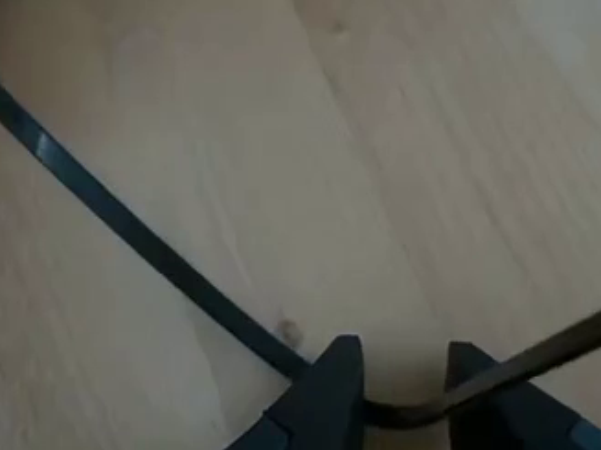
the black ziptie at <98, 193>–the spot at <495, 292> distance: 8.1cm
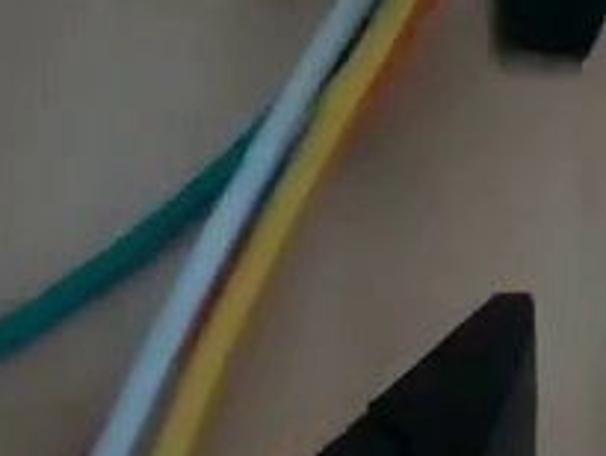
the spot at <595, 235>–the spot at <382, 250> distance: 4.2cm
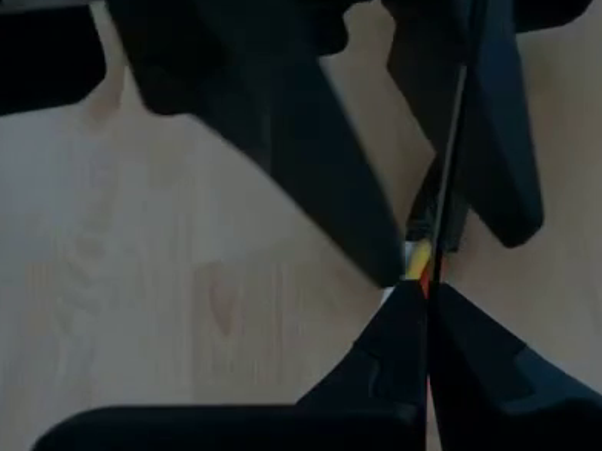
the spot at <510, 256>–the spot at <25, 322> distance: 19.4cm
